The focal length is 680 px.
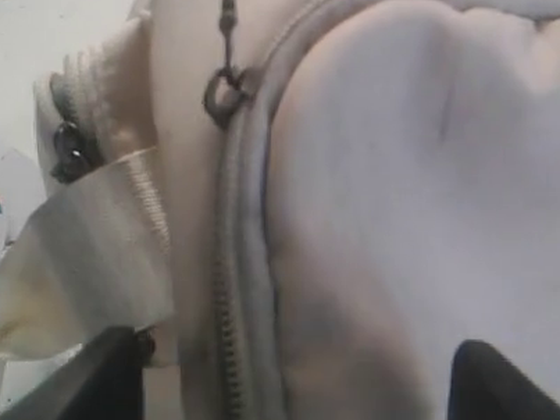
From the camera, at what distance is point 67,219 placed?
150mm

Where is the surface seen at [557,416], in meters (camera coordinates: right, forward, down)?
(0.037, 0.091, 0.028)

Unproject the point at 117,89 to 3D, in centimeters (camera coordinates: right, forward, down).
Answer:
(-3.3, 14.0, -2.4)

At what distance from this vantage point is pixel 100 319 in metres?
0.153

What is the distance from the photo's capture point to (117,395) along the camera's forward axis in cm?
10.3

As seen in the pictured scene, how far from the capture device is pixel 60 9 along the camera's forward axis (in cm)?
31.9

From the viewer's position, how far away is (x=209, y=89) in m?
0.118

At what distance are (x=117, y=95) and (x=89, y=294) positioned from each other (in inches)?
1.74

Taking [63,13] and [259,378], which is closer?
[259,378]

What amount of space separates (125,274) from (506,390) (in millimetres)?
81

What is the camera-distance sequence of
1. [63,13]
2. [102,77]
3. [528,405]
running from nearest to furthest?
[528,405], [102,77], [63,13]

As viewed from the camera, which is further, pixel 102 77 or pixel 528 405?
pixel 102 77

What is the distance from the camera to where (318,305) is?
0.383 feet

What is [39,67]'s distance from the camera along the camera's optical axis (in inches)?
12.18

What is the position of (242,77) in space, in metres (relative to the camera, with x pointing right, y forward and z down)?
(-0.006, 0.117, -0.023)

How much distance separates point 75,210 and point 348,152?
6.3 centimetres

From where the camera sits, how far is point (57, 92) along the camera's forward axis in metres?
0.146

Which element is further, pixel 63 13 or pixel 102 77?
pixel 63 13

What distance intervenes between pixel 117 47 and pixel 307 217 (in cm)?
5.6

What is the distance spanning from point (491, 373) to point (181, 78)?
7.1 centimetres

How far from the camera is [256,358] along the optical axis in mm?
113

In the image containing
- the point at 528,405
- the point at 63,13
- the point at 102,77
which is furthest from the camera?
the point at 63,13

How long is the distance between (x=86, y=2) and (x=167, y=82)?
0.223 m
